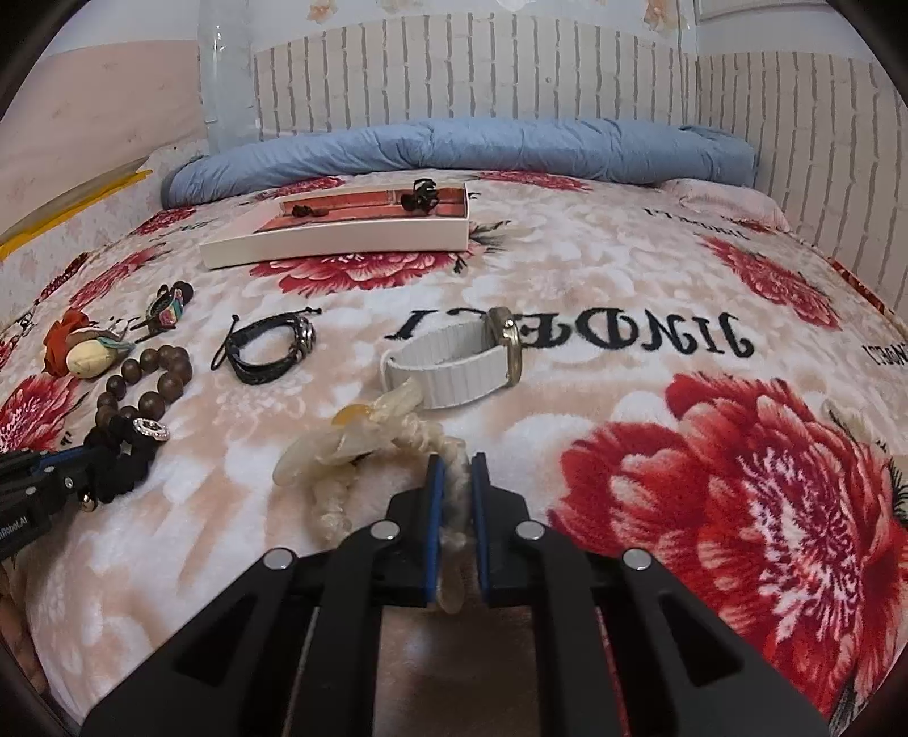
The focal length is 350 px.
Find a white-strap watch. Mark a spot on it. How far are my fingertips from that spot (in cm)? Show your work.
Where the fingertips would meet: at (458, 468), depth ≈ 12.9 cm
White-strap watch: at (461, 361), depth ≈ 15.5 cm
Ahead = object depth - fingertip depth = 15.5 - 12.9 = 2.6 cm
Right of the fingertips ≈ 0.2 cm
Down from the fingertips ≈ -4.1 cm
Straight-line distance = sqrt(ahead^2 + right^2 + down^2) = sqrt(2.6^2 + 0.2^2 + (-4.1)^2) = 4.9 cm
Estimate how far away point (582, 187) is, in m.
0.676
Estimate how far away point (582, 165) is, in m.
0.775
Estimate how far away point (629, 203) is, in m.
0.589
